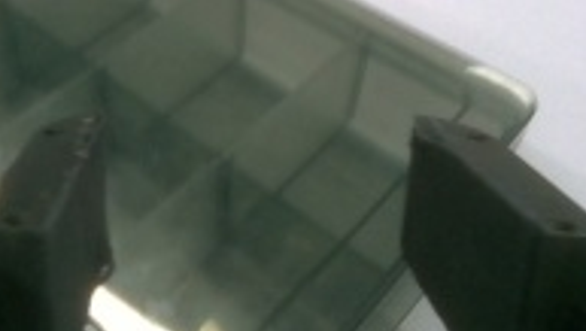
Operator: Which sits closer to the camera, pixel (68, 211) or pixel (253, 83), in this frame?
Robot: Pixel (68, 211).
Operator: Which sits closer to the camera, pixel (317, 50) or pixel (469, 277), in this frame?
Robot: Pixel (469, 277).
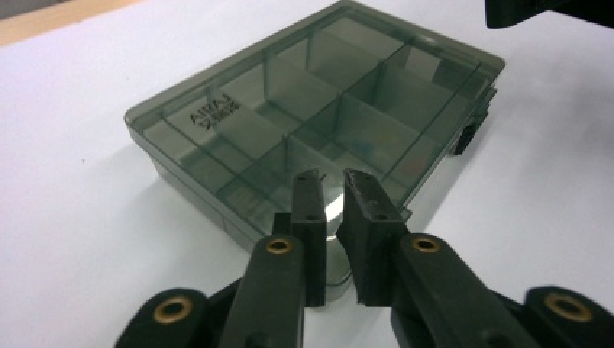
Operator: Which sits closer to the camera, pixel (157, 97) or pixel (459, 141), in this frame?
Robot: Pixel (157, 97).
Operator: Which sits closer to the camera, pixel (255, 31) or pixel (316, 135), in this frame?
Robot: Pixel (316, 135).
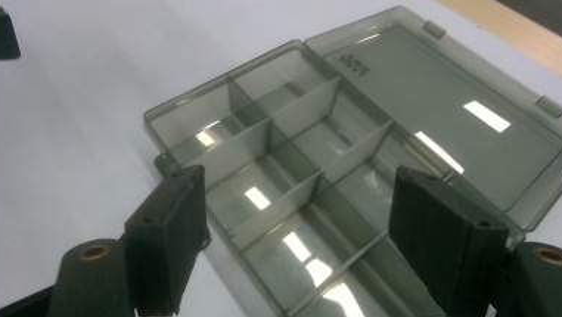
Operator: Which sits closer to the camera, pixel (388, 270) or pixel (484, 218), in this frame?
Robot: Pixel (484, 218).
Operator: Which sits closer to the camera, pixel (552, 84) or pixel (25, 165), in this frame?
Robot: Pixel (25, 165).
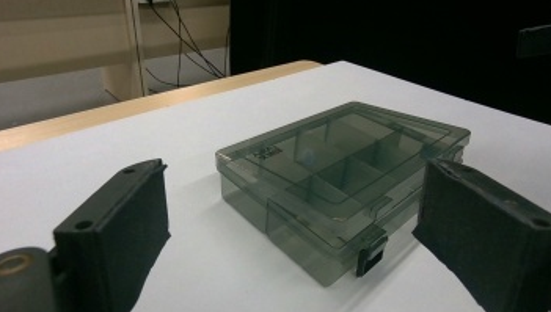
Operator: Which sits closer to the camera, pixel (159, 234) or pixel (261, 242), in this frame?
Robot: Pixel (159, 234).
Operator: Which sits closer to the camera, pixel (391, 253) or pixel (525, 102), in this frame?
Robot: Pixel (391, 253).
